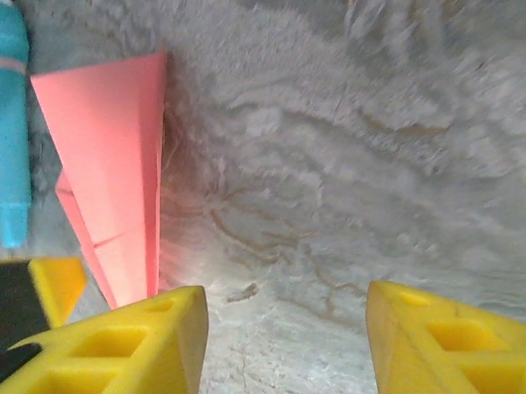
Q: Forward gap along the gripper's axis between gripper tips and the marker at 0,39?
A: 309 mm
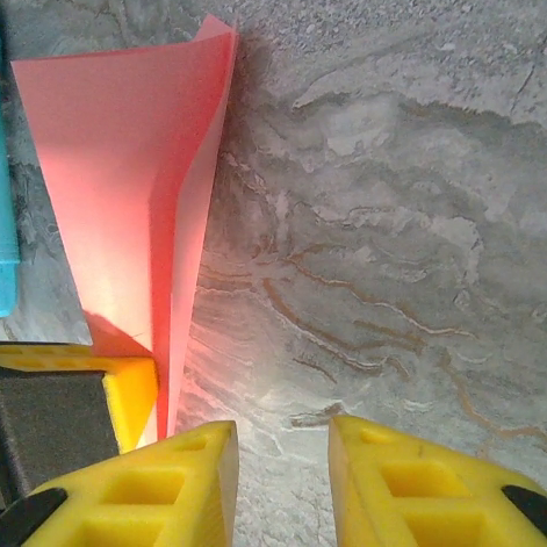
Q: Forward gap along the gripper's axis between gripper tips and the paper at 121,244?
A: 93 mm
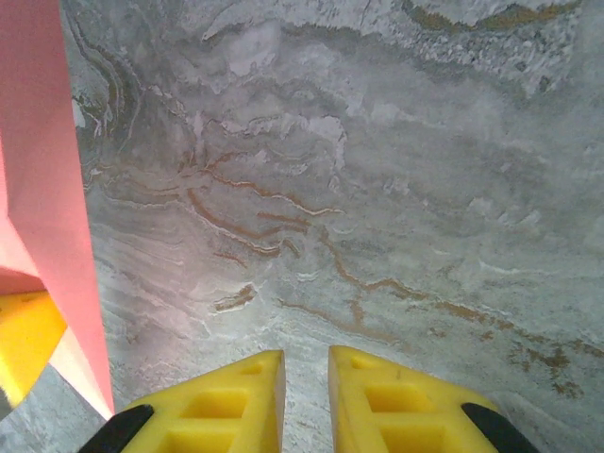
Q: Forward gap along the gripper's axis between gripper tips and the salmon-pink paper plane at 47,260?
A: 39 mm
